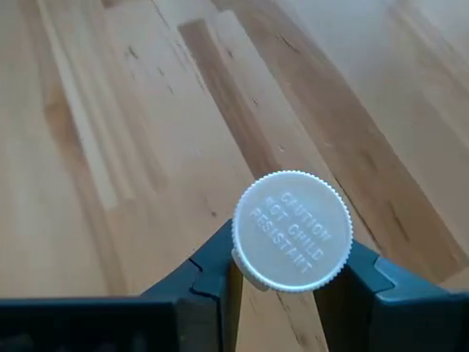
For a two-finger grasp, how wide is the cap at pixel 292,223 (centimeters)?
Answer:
2.6 cm or so.
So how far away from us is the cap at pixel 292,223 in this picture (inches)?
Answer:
About 2.7 in.
